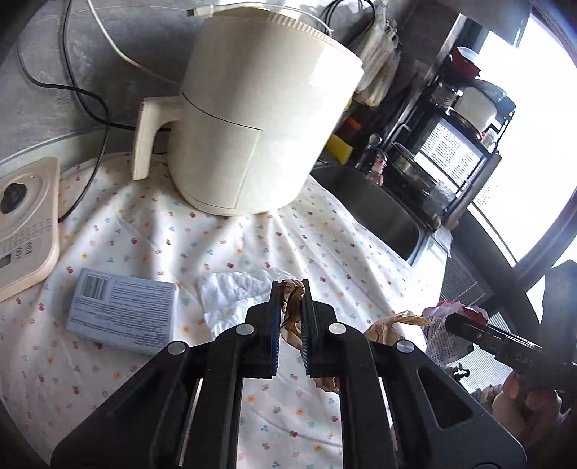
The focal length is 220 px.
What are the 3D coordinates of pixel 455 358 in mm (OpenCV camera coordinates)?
(160, 121, 140)

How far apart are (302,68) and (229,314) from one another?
0.800 feet

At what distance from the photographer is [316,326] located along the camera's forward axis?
77 mm

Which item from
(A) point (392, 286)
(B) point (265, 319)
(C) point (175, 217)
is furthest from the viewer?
(A) point (392, 286)

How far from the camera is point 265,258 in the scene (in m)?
0.27

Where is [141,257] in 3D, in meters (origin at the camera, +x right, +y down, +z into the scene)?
(-0.156, 0.028, 0.198)

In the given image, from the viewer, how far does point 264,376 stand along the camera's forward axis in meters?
0.06

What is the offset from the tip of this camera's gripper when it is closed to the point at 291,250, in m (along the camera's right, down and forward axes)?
(0.005, -0.009, 0.167)

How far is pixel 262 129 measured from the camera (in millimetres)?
207

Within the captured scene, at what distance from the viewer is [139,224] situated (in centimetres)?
22.1

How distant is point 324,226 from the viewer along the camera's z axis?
0.36m

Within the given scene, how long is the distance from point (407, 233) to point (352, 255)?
361 mm

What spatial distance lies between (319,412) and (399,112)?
81.7 cm

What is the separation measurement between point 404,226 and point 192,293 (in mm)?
607

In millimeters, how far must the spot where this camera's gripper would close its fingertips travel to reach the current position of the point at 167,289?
108

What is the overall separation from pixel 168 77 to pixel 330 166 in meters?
0.46

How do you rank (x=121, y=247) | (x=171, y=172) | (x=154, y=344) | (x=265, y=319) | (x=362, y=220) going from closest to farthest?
(x=265, y=319)
(x=154, y=344)
(x=121, y=247)
(x=171, y=172)
(x=362, y=220)

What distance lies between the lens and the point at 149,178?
0.27 m

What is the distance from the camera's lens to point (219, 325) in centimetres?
18.3

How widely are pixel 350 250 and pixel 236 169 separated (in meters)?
0.21

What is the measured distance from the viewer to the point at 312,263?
0.30 meters

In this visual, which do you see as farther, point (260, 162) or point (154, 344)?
point (260, 162)

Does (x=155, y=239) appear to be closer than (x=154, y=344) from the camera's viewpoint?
No

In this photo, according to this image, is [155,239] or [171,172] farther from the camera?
[171,172]

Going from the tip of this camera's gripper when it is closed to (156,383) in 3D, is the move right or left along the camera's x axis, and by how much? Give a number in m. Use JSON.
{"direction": "left", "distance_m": 0.040}

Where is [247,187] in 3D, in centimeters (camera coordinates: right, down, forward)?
(-4.9, -5.2, 26.0)

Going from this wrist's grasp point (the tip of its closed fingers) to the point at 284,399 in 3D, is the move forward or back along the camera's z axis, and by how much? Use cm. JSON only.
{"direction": "forward", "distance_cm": 3.3}
